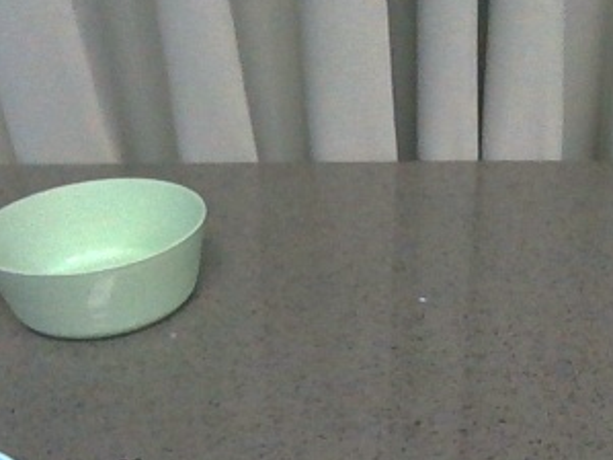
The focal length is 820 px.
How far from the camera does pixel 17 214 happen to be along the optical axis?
0.475 meters

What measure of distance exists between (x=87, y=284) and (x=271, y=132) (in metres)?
0.300

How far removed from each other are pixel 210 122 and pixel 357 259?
0.701 ft

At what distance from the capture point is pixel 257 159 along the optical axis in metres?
0.665

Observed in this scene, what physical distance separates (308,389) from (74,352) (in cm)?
12.4

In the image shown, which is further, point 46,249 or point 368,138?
point 368,138

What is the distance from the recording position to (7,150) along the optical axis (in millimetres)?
701

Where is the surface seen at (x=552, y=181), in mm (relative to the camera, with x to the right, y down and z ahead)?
(179, -35, 583)

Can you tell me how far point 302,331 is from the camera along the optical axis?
1.376ft

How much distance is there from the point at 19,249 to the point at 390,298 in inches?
8.14

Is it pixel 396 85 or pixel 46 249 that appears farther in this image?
pixel 396 85

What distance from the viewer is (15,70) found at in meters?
0.649

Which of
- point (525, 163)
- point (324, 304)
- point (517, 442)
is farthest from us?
point (525, 163)

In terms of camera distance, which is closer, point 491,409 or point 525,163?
point 491,409

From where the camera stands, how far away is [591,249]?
0.486 meters

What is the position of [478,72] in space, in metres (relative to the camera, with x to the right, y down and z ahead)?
(0.133, -0.120, 0.628)

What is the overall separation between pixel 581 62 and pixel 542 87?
0.042 m

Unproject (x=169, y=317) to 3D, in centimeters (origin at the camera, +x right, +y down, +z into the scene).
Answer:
(-7.2, 4.7, 44.0)

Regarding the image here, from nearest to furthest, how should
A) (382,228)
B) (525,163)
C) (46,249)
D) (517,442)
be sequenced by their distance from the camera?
(517,442)
(46,249)
(382,228)
(525,163)

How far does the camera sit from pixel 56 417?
37.0 centimetres

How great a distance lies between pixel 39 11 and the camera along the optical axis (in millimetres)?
624

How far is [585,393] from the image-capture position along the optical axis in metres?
0.356

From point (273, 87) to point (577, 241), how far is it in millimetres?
273
